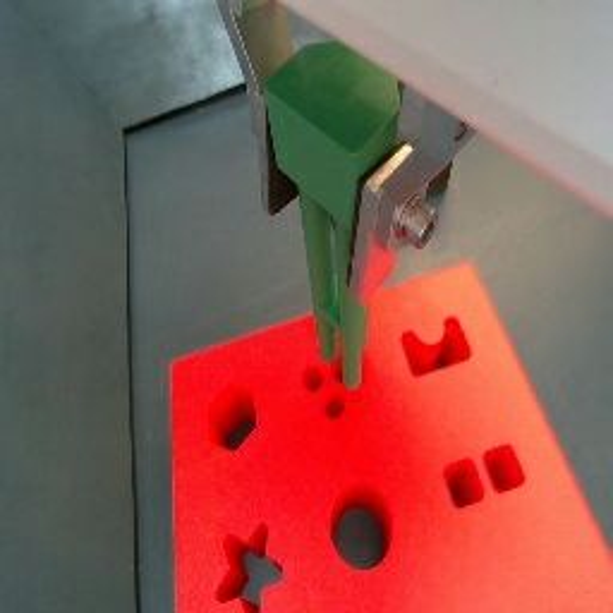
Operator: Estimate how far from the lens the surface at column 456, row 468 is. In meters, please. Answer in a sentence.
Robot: It's 0.226 m away.
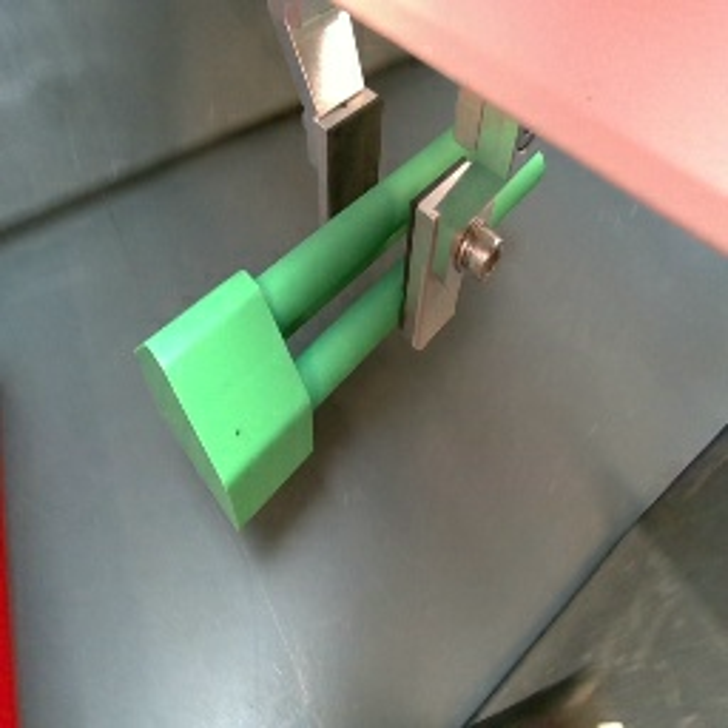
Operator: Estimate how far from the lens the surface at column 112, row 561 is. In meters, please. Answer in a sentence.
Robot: It's 0.132 m away.
